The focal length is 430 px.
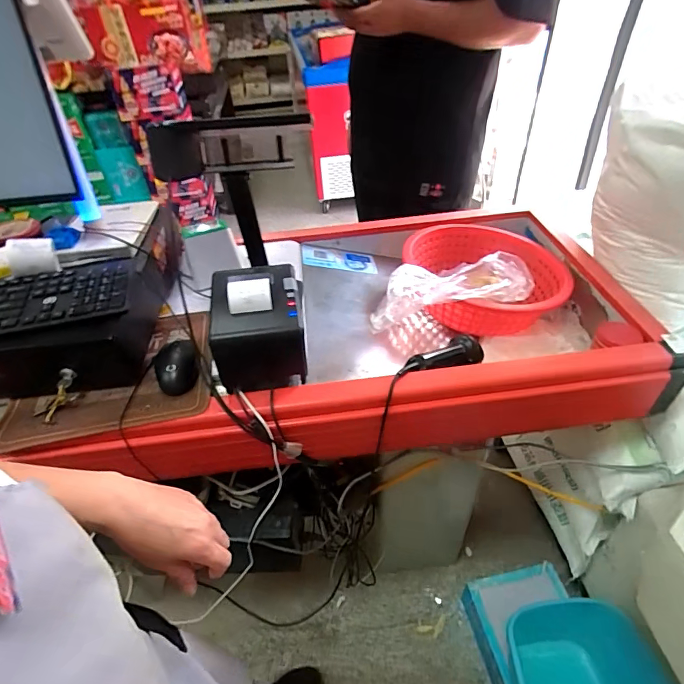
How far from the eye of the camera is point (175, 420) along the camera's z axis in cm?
60.8

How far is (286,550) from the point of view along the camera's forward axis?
0.816m

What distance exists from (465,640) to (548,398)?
81.9cm

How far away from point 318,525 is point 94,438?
0.508m

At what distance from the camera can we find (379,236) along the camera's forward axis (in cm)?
102.3

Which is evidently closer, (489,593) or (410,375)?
(410,375)

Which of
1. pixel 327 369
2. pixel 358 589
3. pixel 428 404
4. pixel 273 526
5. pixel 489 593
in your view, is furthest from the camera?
pixel 358 589

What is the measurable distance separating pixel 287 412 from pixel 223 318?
0.162m

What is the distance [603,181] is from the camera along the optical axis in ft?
2.540

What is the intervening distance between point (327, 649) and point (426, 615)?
0.274 m

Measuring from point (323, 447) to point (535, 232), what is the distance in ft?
2.481

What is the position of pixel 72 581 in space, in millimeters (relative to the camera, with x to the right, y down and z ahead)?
(-159, 142, 252)

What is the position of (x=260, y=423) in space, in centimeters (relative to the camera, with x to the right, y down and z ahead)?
(-11.6, 11.6, 60.9)

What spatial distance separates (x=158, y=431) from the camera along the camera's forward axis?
609 mm

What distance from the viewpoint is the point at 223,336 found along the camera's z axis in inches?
22.15

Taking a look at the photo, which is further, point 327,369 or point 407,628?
point 407,628

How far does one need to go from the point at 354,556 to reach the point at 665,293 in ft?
2.751

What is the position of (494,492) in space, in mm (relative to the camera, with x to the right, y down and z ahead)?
(486, 480, 1356)

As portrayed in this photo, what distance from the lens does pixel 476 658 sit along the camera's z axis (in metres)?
1.063

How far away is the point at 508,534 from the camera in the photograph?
4.276 feet

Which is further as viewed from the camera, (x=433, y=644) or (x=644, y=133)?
(x=433, y=644)

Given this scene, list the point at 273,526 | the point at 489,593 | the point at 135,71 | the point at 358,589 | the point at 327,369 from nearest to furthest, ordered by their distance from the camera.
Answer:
the point at 327,369 → the point at 273,526 → the point at 489,593 → the point at 358,589 → the point at 135,71

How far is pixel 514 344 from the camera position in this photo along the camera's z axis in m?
0.811
